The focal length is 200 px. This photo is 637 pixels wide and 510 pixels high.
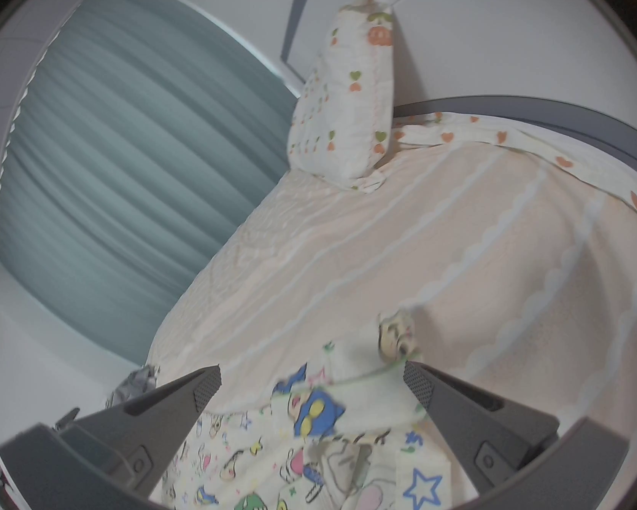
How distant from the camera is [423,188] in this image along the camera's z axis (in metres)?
0.262

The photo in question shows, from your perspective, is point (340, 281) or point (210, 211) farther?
point (210, 211)

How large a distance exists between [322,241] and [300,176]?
45.3 cm

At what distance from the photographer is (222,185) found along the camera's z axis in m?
1.186

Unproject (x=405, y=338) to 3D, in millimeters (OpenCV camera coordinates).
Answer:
(59, 55, 119)

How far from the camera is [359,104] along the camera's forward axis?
31.1 cm

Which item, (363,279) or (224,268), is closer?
(363,279)

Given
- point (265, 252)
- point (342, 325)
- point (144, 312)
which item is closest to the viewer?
point (342, 325)

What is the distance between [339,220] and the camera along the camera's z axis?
0.343 m

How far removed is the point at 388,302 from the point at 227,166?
1316mm

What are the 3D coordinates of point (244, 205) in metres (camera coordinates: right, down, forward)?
(-0.508, -0.345, 1.291)

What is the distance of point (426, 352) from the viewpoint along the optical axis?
0.140 m

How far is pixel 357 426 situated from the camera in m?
0.093

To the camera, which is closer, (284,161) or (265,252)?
(265,252)

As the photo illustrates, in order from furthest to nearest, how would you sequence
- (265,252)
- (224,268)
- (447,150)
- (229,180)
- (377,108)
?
(229,180) → (224,268) → (265,252) → (377,108) → (447,150)

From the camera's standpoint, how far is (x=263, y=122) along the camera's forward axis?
112.2cm

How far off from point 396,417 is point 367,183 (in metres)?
0.360

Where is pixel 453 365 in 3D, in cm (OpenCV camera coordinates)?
(10.3, 8.1, 11.9)

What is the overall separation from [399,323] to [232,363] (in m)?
0.298

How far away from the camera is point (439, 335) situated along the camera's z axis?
0.462 feet

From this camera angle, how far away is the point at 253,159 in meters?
1.189

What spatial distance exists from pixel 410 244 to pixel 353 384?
0.167 metres

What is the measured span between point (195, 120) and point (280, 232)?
111.5 centimetres
